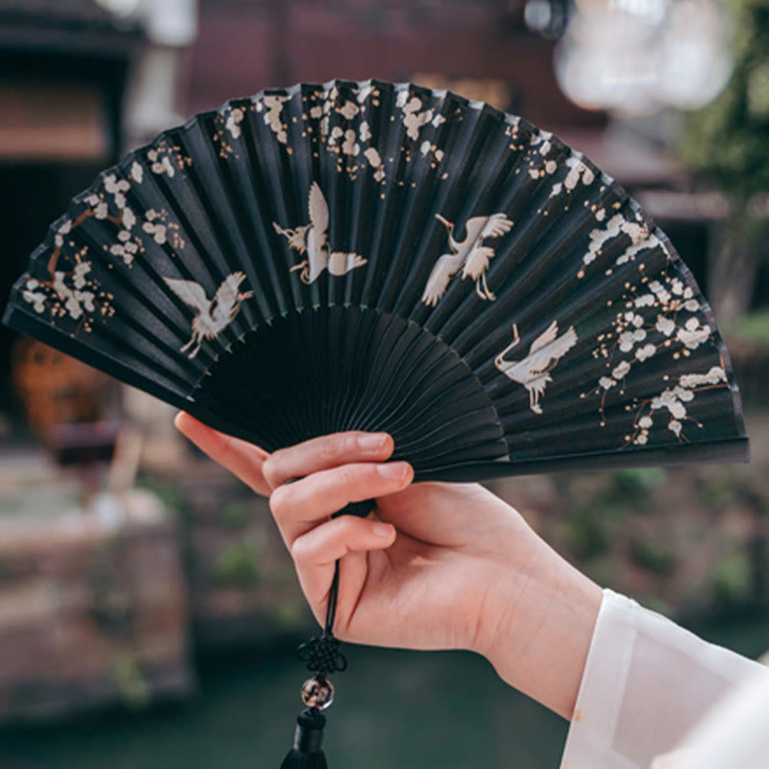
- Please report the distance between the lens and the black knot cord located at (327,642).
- 573mm.
